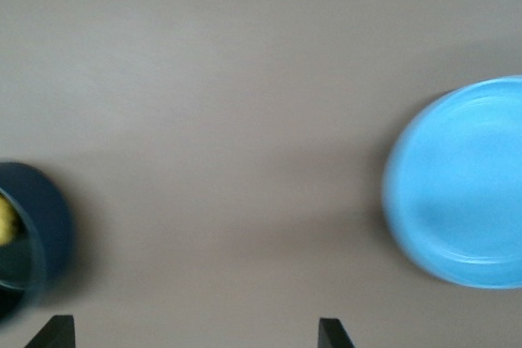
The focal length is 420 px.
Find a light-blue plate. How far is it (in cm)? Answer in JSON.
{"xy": [475, 194], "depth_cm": 40.3}
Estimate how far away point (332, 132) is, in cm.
41.4
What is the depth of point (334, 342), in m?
0.13
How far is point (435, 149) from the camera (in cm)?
40.1
